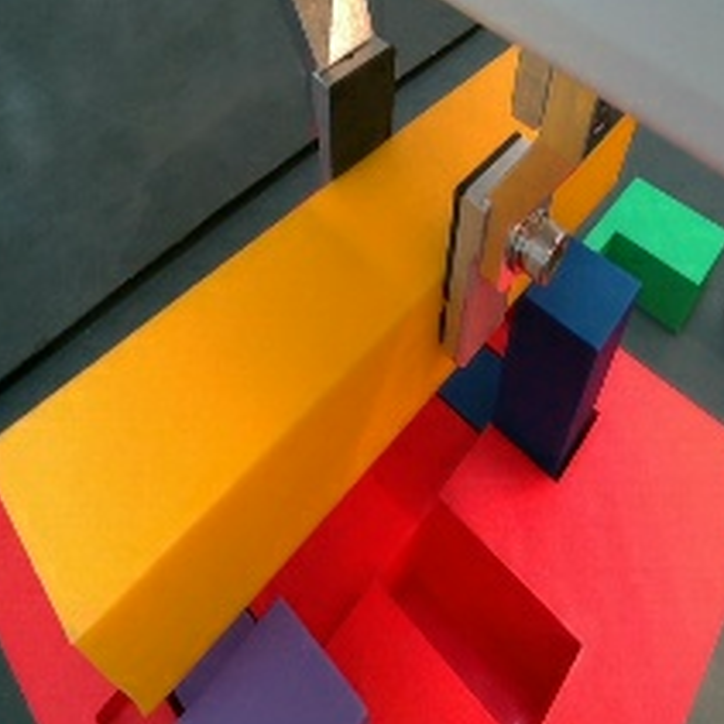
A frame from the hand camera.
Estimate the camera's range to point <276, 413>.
roughly 10.3 cm

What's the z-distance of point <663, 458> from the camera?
roughly 20.7 cm

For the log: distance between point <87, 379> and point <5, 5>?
roughly 28.5 cm

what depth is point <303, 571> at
roughly 20.0 cm

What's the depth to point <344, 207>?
roughly 13.4 cm

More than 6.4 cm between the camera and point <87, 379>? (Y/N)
Y

